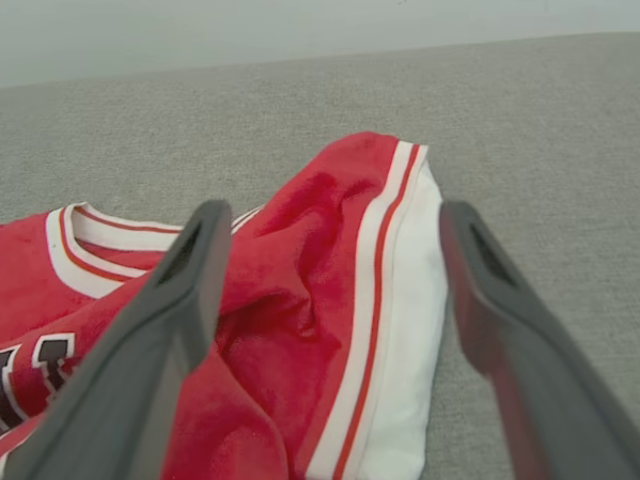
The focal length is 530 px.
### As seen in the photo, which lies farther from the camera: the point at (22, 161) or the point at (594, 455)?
the point at (22, 161)

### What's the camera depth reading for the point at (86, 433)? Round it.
6 cm

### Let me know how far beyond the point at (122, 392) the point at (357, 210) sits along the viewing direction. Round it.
16 cm

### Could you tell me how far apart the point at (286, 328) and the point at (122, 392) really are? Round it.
16 cm

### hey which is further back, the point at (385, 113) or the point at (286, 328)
the point at (385, 113)

